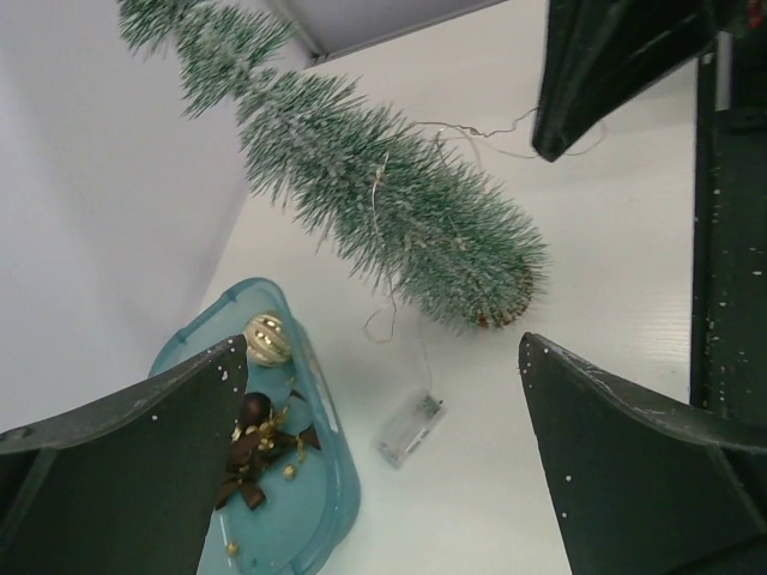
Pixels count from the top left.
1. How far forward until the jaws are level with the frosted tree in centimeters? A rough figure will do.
Along the tool axis, the frosted tree sits beyond the tool tip by 17 cm.
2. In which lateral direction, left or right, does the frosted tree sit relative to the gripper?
Compared with the jaws, the frosted tree is off to the right.
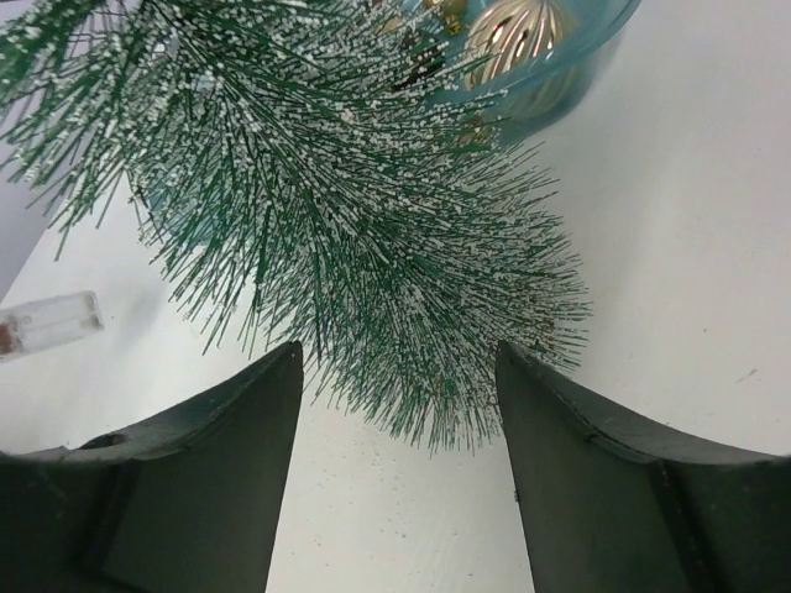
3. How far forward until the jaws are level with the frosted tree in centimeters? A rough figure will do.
Along the tool axis, the frosted tree sits beyond the tool tip by 3 cm.
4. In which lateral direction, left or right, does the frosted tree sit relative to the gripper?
Compared with the jaws, the frosted tree is off to the left.
